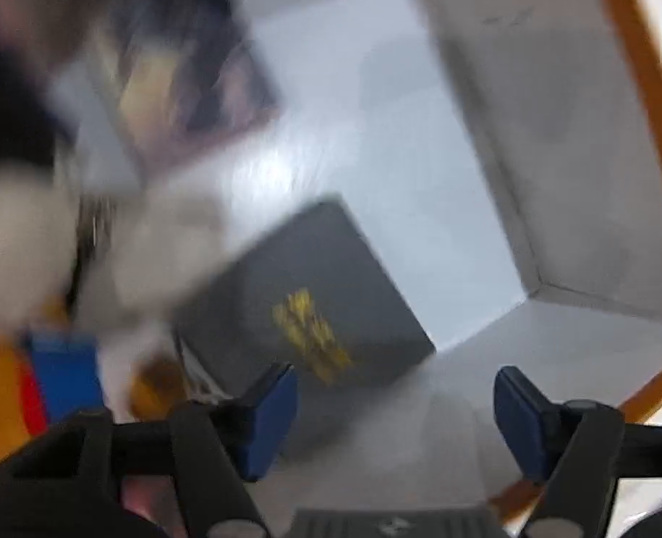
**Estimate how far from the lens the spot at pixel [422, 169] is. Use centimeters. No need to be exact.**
23 cm

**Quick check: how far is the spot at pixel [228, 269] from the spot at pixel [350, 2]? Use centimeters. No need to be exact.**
12 cm

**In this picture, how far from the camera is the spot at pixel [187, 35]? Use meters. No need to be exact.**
0.19 m

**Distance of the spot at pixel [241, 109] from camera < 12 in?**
Yes

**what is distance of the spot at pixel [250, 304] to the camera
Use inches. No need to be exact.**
9 in

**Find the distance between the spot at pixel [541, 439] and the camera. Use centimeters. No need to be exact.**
9 cm

